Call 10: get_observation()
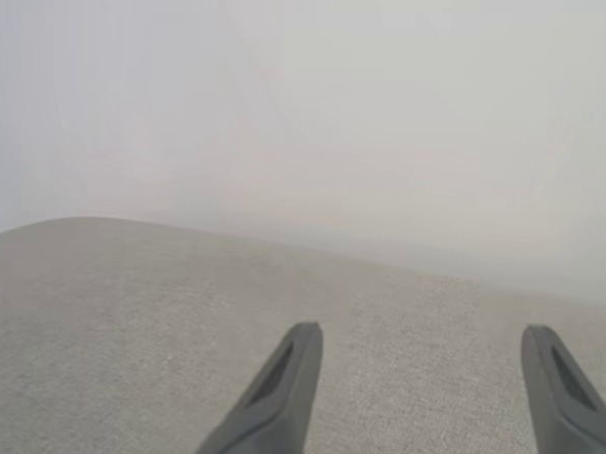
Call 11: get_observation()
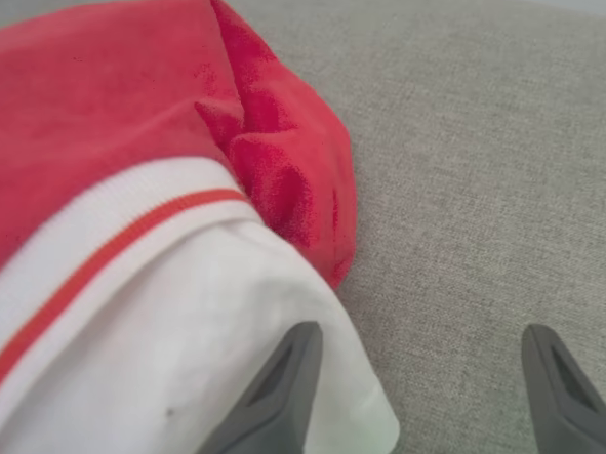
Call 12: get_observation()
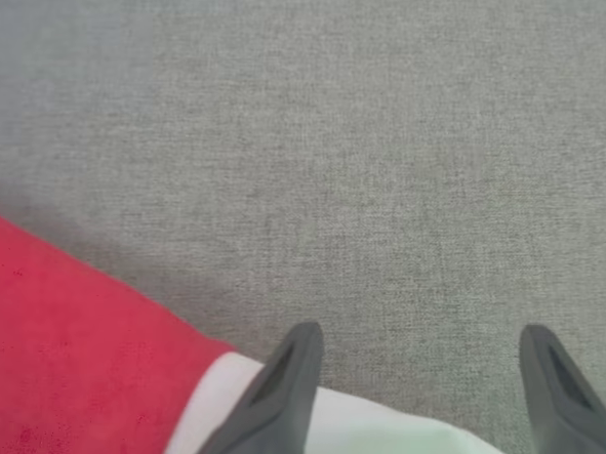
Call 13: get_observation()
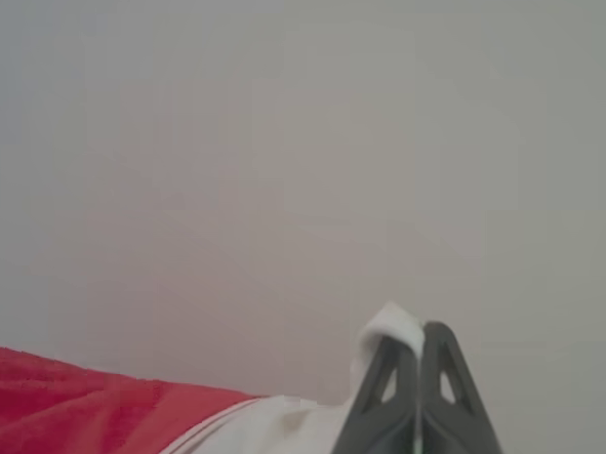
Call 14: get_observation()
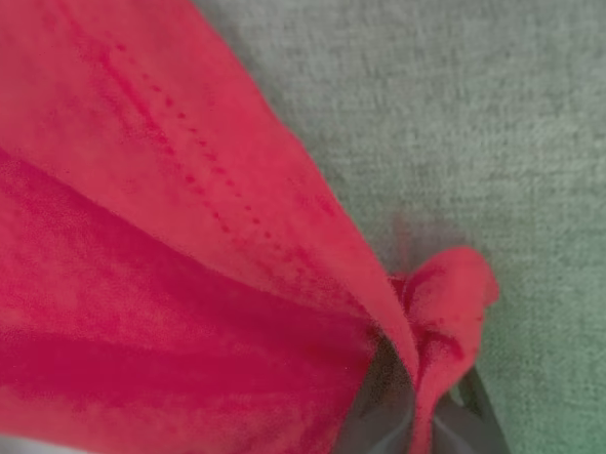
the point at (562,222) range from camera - 3 in
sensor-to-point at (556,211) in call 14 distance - 3 in
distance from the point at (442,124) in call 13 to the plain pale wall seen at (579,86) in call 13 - 3 in
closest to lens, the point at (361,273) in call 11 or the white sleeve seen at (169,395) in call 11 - the white sleeve seen at (169,395) in call 11
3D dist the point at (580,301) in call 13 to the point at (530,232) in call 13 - 2 in
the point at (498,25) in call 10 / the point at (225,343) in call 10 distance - 14 in
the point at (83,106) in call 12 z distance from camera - 8 in
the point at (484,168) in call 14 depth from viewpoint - 3 in
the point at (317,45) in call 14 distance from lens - 3 in
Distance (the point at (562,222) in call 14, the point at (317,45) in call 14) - 2 in
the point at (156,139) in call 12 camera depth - 8 in
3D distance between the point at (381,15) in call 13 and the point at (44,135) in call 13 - 9 in
